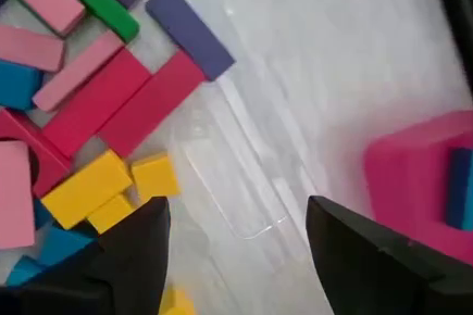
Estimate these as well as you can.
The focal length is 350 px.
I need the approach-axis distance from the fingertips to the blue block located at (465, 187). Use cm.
Roughly 18.7 cm ahead of the tips.
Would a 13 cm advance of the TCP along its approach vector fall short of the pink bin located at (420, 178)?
yes
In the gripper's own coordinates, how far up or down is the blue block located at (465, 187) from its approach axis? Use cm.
You'd move 8.0 cm down.
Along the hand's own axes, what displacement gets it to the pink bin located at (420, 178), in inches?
Move 7.8 in to the right, 3.2 in down and 8.3 in forward.
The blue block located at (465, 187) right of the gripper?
yes
